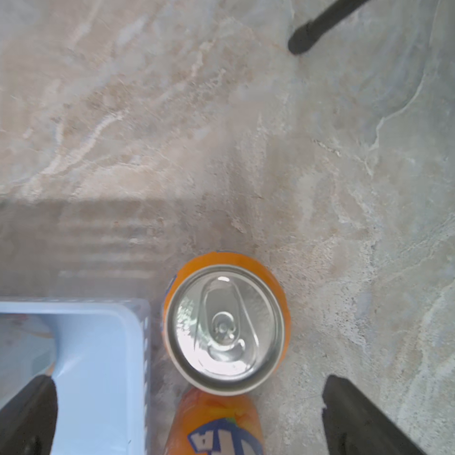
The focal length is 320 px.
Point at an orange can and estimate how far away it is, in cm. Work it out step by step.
Pixel: (226, 318)
Edges: (162, 323), (290, 323)
Size in pixels = 290 - 162 = 128 px
True size ≈ 6.0 cm
Depth = focal length · true size / size in pixels = 320 · 6.0 / 128 = 15.0 cm
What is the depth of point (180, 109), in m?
0.283
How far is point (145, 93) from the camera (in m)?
0.289
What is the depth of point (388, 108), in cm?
25.9
